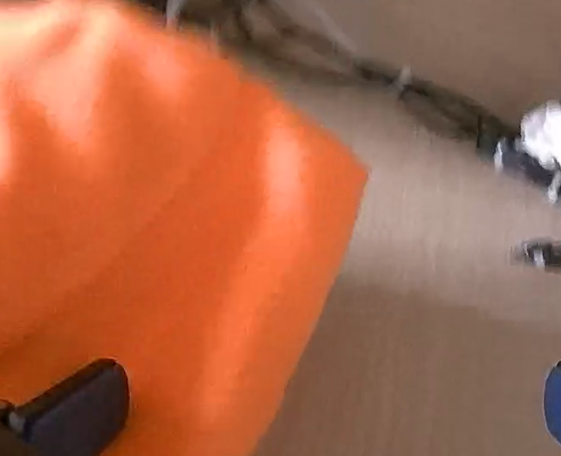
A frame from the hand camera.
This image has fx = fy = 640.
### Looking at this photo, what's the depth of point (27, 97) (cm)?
Approximately 15.4 centimetres.

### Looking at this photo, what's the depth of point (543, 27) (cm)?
Approximately 44.8 centimetres.

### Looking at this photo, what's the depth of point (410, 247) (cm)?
Approximately 34.5 centimetres.

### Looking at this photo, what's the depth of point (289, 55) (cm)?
Approximately 48.7 centimetres.

